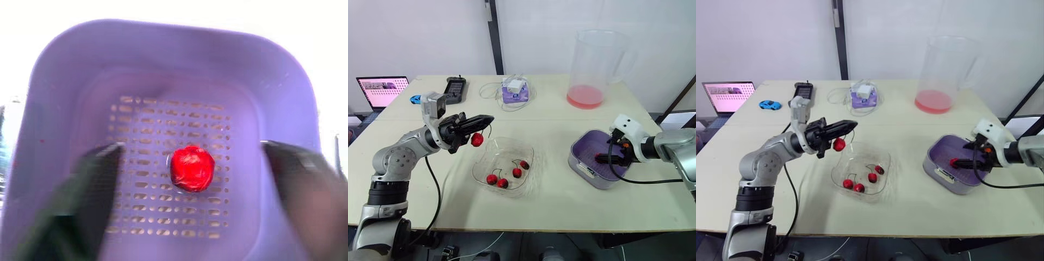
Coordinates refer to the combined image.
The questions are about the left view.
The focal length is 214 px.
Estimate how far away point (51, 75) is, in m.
0.115
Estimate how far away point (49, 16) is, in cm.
18.1
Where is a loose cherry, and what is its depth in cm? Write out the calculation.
Position in the image: (191, 169)
Edge pixels: (192, 145), (192, 191)
Size in pixels = 191 - 145 = 46 px
Real size ~ 3.1 cm
Distance from the camera = focal length * real size / size in pixels = 214 * 3.1 / 46 = 14.4 cm
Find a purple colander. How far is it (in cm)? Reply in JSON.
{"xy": [162, 65], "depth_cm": 15.3}
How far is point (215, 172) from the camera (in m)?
0.157
